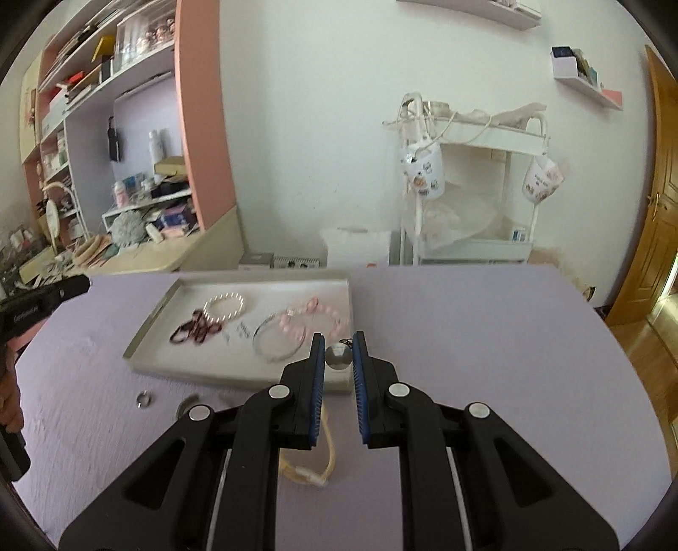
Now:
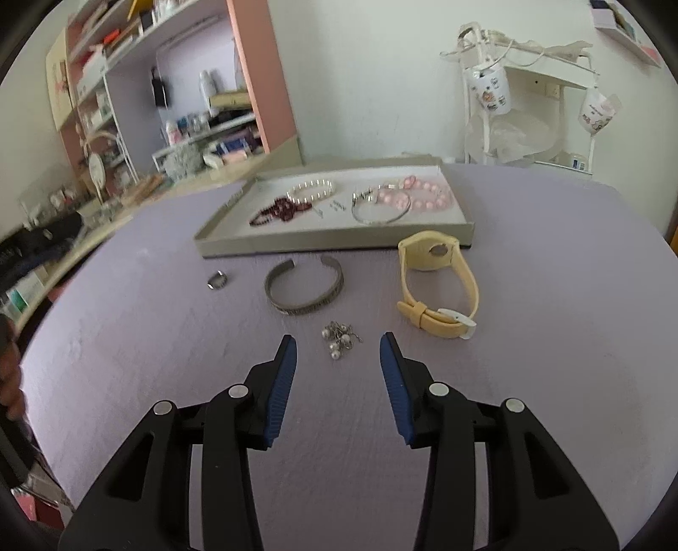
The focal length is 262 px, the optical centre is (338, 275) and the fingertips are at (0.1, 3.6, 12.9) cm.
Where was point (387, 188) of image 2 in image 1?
[287, 316]
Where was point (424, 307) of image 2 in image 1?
[283, 466]
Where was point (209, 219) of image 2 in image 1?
[135, 335]
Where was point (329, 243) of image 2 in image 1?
[228, 381]
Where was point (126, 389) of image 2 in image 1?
[86, 478]
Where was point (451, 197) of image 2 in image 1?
[346, 327]
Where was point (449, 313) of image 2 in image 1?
[303, 471]
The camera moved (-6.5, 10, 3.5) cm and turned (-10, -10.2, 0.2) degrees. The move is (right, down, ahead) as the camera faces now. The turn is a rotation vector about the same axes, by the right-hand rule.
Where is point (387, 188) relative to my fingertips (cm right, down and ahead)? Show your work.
Same point in image 1: (287, 316)
Lens distortion: small
Without the rotation = (287, 316) rotated by (10, 10.2, -0.2) degrees = (335, 270)
Disparity in y = 270 − 188 = 82 px
Pixels from centre = 270 − 275 = -5 px
Depth = (focal length × move down − pixels from centre × move ahead) / disparity = (262 × 10 − (-5) × 3.5) / 82 = (2620 − (-17.5)) / 82 = 2637.5 / 82 = 32.2 cm
Right of the camera ≈ 6.3 cm
Down from the camera ≈ -11.3 cm
Offset = (right, down, depth) − fingertips = (6.3, -11.3, 32.2) − (0.1, 3.6, 12.9) = (6.2, -14.9, 19.3) cm
Between the fingers? no
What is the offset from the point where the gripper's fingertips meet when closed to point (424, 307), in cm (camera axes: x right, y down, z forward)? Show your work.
Same point in image 1: (283, 466)
Lens distortion: too large to triangulate
Depth by eye ≈ 15.9 cm
Right of the camera ≈ 5.4 cm
Down from the camera ≈ 2.0 cm
Offset = (right, down, depth) − fingertips = (5.4, 2.0, 15.9) − (0.1, 3.6, 12.9) = (5.3, -1.6, 3.0) cm
Between the fingers? no
